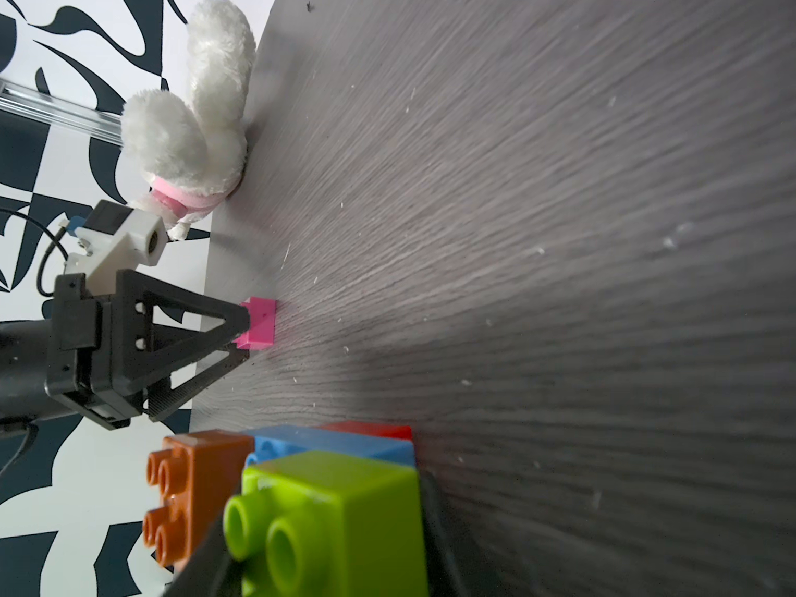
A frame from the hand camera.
From the hand's current position, the orange brick at <193, 491> is to the left.
